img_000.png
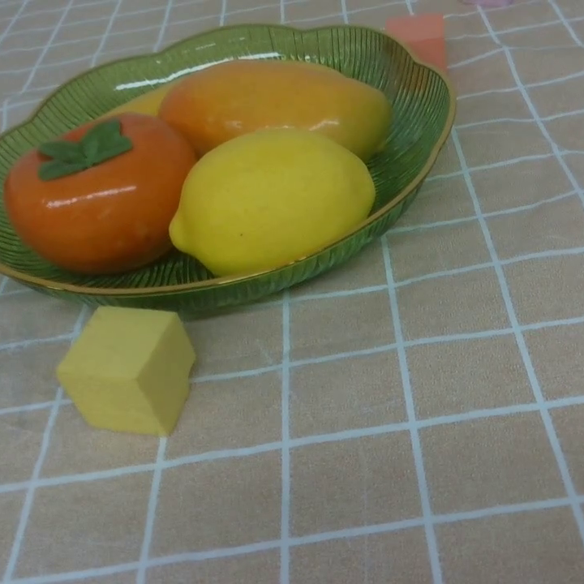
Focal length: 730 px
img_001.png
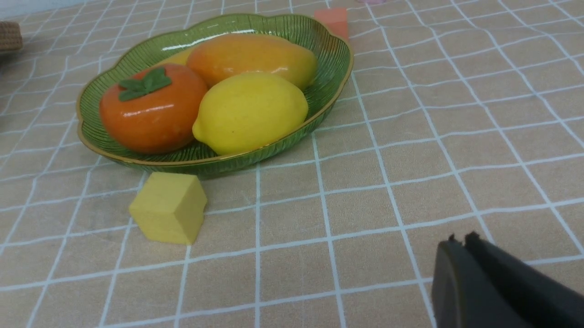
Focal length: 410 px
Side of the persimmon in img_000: left.
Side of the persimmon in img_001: left.
